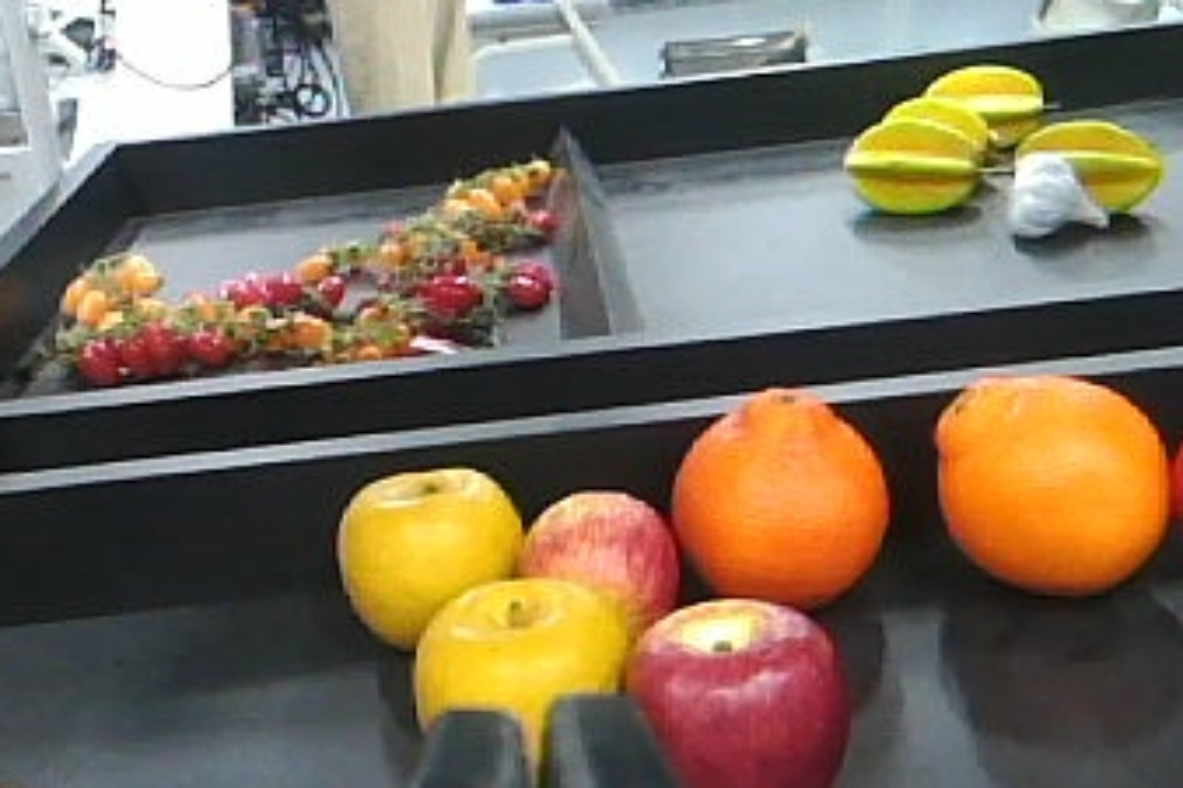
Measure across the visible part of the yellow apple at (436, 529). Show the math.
Real span ≈ 8.1 cm
Opposite edges: (348, 595), (497, 485)
Span in pixels = √((497 - 348)² + (595 - 485)²) = 185 px
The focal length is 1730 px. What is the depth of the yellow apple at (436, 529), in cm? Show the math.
Depth = focal length · real span / span in pixels = 1730 · 8.1 / 185 = 75.7 cm
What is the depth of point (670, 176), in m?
1.538
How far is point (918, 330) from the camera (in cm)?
90.8
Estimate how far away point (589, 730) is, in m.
0.111
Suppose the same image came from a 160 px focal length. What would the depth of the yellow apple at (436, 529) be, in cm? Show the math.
Depth = focal length · real span / span in pixels = 160 · 8.1 / 185 = 7.0 cm
